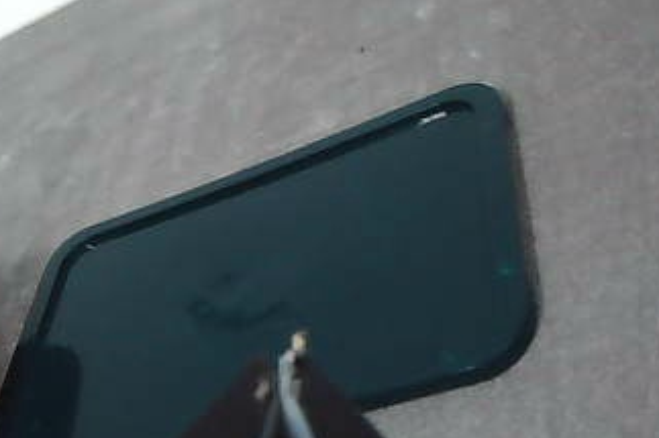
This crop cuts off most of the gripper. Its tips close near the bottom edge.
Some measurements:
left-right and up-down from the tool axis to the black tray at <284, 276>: right 2 mm; down 108 mm
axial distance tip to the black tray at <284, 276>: 267 mm
